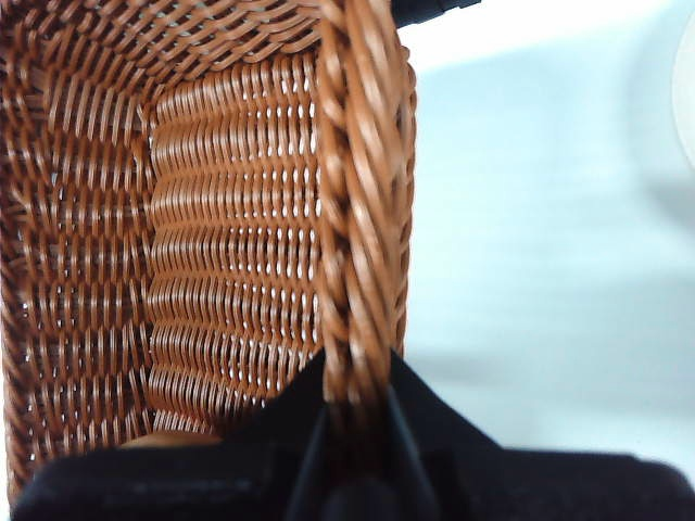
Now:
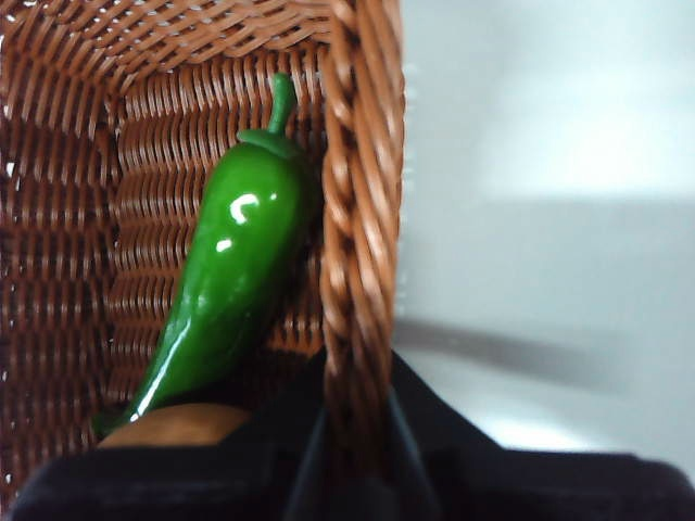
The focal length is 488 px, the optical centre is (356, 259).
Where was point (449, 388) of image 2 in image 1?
hidden
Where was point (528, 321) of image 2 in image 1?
hidden
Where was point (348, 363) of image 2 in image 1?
moved
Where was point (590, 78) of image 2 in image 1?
[412, 322]
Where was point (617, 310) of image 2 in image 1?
hidden
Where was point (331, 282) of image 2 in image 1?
moved
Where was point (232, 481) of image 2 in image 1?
on the gripper
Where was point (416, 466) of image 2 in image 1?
on the gripper
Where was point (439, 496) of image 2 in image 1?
on the gripper
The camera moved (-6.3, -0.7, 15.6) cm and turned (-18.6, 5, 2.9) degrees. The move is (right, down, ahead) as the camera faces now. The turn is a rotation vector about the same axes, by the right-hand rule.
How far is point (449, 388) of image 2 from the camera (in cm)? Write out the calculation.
Match in image 1: hidden, so can't triangulate
Depth ≈ 17.1 cm
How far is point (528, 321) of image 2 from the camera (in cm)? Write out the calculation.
Match in image 1: hidden, so can't triangulate
Depth ≈ 15.8 cm
